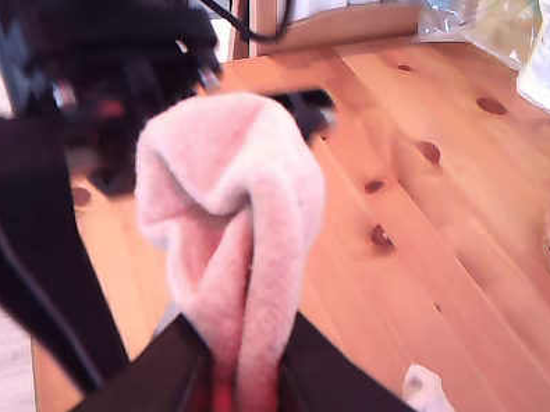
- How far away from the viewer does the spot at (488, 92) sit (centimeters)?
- roughly 78.8 centimeters
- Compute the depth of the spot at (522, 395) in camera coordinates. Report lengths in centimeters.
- roughly 48.5 centimeters
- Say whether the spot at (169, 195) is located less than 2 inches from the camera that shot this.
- no
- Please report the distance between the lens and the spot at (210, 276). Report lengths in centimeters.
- roughly 10.2 centimeters
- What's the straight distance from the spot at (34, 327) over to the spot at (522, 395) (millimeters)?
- roughly 412 millimeters
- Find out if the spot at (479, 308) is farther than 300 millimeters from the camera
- yes
